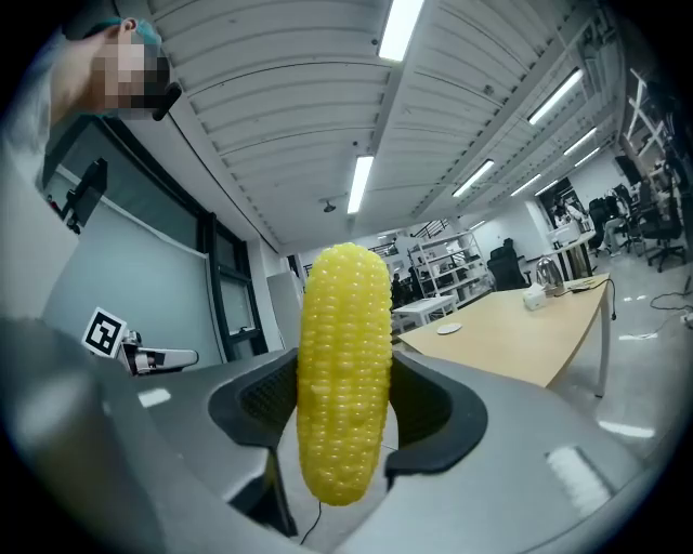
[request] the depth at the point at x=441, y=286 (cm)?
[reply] The depth is 415.1 cm.
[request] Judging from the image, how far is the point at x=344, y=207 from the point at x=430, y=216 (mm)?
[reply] Roughly 2762 mm in a straight line.
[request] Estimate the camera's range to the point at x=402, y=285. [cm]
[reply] Depth: 508.6 cm.
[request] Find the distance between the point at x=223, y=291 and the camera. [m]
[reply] It's about 1.703 m away.
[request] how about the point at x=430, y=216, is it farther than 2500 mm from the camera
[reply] yes
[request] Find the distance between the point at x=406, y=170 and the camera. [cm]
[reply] Looks like 248.0 cm.
